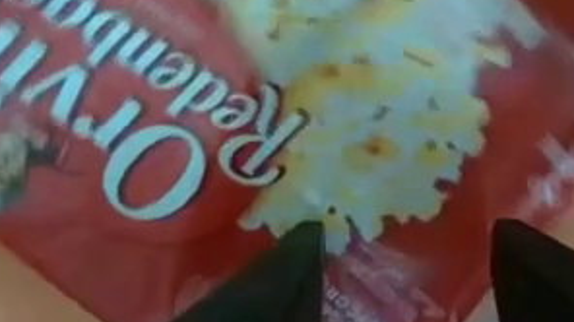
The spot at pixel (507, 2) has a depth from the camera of 9.5 centimeters.
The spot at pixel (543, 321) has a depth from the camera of 8.1 centimeters.
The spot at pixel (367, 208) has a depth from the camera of 9.9 centimeters.
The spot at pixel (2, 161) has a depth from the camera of 9.9 centimeters.
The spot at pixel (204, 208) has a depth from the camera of 9.9 centimeters.
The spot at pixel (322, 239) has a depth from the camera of 9.9 centimeters.
